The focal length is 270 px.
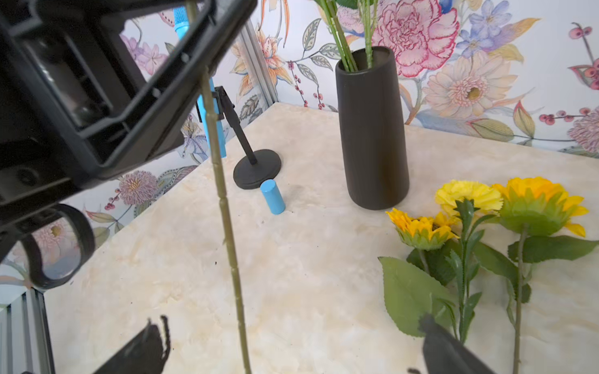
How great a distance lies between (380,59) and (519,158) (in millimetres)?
279

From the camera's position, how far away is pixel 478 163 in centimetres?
44.8

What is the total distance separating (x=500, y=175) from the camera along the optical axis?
1.375 ft

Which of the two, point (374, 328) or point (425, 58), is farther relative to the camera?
point (425, 58)

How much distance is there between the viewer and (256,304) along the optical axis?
1.272 ft

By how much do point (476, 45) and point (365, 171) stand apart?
25.7cm

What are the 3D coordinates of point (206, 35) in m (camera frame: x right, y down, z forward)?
(-0.031, -0.046, 0.089)

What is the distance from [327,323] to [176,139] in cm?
30.2

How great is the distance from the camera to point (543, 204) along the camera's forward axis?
31.0cm

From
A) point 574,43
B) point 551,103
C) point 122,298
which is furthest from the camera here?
point 122,298

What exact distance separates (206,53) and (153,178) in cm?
69.2

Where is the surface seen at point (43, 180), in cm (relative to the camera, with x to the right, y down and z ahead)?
(-8.4, -0.2, 8.6)

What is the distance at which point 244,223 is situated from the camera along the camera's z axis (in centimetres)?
50.9

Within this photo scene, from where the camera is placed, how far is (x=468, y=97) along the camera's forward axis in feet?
1.574

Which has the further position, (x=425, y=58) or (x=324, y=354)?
(x=425, y=58)

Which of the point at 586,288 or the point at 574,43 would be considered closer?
the point at 586,288

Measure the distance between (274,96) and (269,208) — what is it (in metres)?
0.452

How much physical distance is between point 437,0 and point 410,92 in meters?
0.152

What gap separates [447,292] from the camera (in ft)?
0.996

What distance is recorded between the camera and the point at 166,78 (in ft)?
0.293

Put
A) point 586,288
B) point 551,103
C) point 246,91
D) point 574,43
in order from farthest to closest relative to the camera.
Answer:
1. point 246,91
2. point 551,103
3. point 574,43
4. point 586,288

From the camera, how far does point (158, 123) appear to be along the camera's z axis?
0.309 ft

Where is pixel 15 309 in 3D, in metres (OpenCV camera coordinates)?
(-0.574, 0.232, 0.528)
